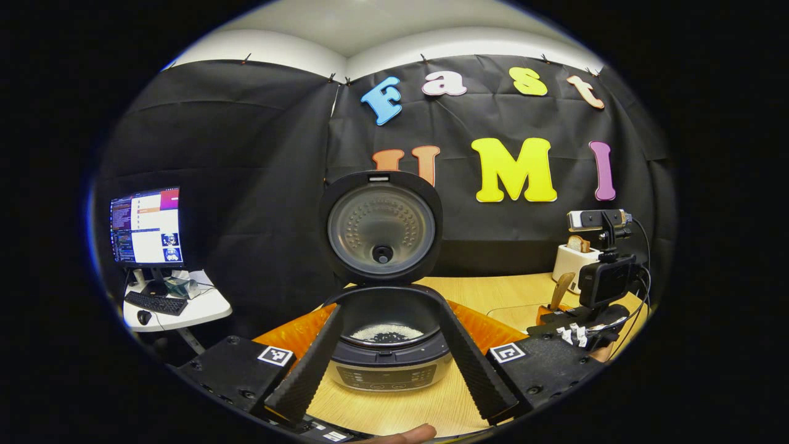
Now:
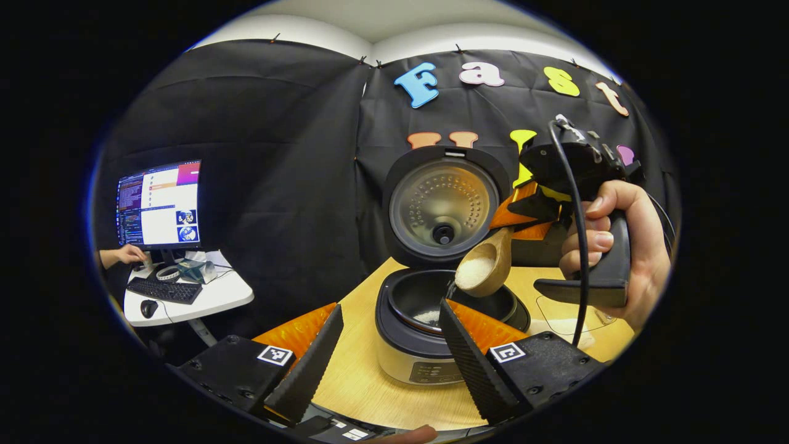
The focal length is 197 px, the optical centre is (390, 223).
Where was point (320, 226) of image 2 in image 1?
[293, 245]
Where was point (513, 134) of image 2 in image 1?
[474, 144]
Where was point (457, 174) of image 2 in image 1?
[386, 197]
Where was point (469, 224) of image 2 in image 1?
[407, 243]
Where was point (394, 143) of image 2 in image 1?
[360, 163]
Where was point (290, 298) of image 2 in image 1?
[271, 314]
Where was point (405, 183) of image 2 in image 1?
[338, 208]
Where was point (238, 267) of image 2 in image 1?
[218, 285]
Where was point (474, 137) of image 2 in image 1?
[436, 150]
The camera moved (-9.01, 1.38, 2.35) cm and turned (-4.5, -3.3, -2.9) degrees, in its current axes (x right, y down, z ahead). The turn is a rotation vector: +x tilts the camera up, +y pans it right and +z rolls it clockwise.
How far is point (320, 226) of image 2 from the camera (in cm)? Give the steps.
In image 1: (293, 245)
Lens distortion: too large to triangulate
Estimated depth ≈ 84.3 cm
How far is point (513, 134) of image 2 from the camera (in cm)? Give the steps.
In image 1: (474, 144)
Lens distortion: too large to triangulate
Estimated depth ≈ 55.5 cm
